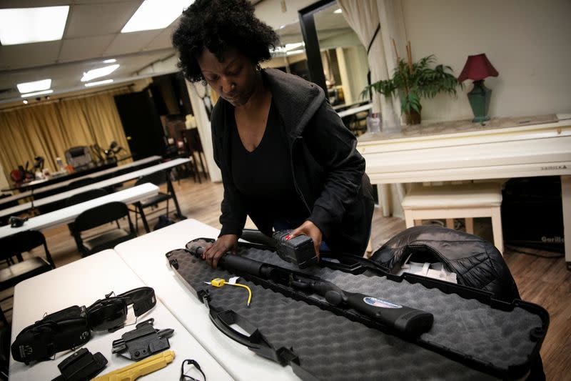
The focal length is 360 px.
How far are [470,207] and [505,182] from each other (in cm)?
67

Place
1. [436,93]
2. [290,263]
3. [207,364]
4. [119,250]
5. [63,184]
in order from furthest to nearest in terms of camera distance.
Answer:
[63,184] > [436,93] > [119,250] > [290,263] > [207,364]

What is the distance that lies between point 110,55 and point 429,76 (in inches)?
209

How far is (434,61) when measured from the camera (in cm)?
315

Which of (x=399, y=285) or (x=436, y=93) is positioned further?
(x=436, y=93)

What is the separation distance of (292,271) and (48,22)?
414 centimetres

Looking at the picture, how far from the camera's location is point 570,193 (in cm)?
214

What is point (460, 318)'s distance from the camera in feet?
2.59

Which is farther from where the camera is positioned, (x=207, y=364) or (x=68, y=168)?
(x=68, y=168)

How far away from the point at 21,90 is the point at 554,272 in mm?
8744

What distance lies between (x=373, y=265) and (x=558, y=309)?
1.54 metres

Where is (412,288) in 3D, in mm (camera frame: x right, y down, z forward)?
(330, 253, 927)

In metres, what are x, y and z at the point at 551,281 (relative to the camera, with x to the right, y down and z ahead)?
(1.63, 0.56, 2.20)

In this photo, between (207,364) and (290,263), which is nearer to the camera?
(207,364)

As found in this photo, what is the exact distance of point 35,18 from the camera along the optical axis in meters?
3.52

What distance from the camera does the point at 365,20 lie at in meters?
3.33

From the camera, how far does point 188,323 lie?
1.12 metres

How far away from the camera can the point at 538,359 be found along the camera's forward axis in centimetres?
75

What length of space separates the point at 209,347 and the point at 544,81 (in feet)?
9.85

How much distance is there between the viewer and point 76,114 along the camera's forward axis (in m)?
10.8

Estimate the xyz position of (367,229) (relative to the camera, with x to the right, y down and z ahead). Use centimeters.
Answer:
(31, 15, 138)

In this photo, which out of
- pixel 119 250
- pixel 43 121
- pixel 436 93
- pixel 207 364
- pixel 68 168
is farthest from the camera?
pixel 43 121

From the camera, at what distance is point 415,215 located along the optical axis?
8.53ft
